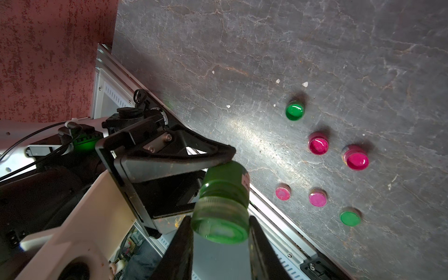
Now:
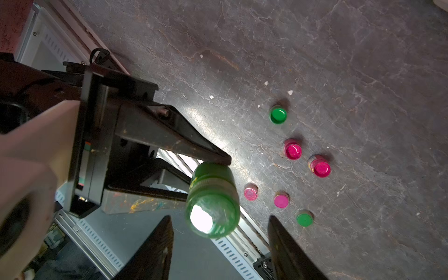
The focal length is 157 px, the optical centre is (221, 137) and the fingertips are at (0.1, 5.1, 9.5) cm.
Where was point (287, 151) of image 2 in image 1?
[311, 146]
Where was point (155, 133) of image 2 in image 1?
[152, 168]
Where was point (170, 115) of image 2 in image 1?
[174, 137]
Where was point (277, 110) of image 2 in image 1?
[291, 106]
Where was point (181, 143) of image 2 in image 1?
[175, 165]
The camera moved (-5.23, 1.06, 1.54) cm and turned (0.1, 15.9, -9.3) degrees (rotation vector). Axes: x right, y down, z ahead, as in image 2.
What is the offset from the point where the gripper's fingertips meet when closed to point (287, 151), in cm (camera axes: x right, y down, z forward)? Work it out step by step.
Match in image 1: (311, 146)
Lens distortion: small
Without the rotation = (311, 146) rotated by (-0.1, -15.9, 9.3) degrees = (258, 155)
Parallax in x = 258 - 287 = -29 px
Pixels from centre = 258 - 221 = 37 px
Depth = (focal length * move right - pixels from centre * move ahead) / parallax = (157 * (-5.23) - 37 * 1.54) / (-29) = (-821.11 - 56.98) / (-29) = -878.09 / (-29) = 30.3 cm
Right of the camera = (x - centre x) * depth / focal length = (287 - 221) * 30.3 / 157 = 12.7 cm
Down from the camera = (y - centre y) * depth / focal length = (151 - 137) * 30.3 / 157 = 2.7 cm
Offset = (right, down, depth) - fingertips = (12.7, 2.7, 30.3) - (0.1, 5.1, 9.5) = (12.6, -2.4, 20.8) cm
Between the fingers? no
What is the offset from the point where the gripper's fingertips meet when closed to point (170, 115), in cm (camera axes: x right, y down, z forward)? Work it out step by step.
Match in image 1: (174, 137)
Lens distortion: small
Without the rotation = (174, 137) rotated by (-0.1, -15.9, 9.3) degrees = (122, 125)
Parallax in x = 122 - 170 = -48 px
Pixels from centre = 122 - 221 = -99 px
Depth = (focal length * move right - pixels from centre * move ahead) / parallax = (157 * (-5.23) - (-99) * 1.54) / (-48) = (-821.11 - (-152.46)) / (-48) = -668.65 / (-48) = 13.9 cm
Right of the camera: about -4.5 cm
Down from the camera: about -1.7 cm
Offset = (right, down, depth) - fingertips = (-4.5, -1.7, 13.9) - (0.1, 5.1, 9.5) = (-4.6, -6.8, 4.4) cm
Between the fingers? no
